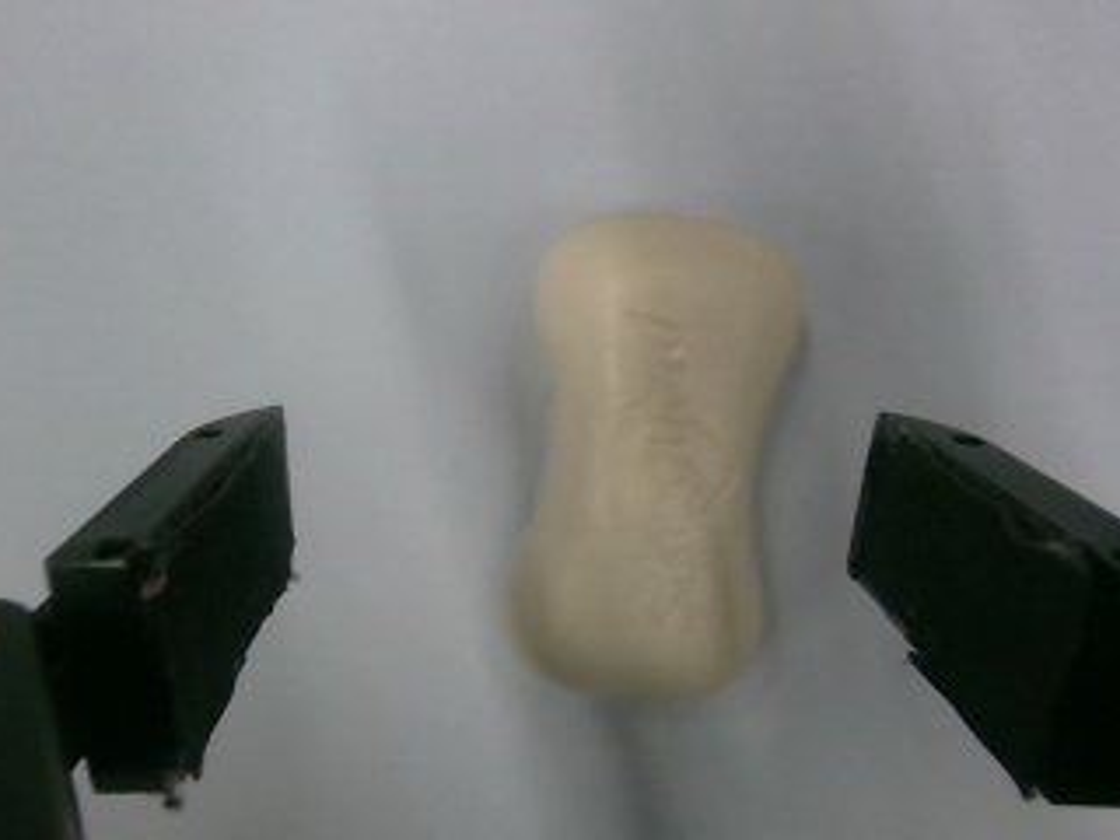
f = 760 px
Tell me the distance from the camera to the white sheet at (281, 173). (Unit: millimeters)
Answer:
167 mm
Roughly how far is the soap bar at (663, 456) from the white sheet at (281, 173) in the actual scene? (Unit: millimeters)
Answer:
103 mm
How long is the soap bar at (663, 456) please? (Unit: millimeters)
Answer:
95 mm
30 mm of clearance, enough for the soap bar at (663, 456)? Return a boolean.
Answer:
false
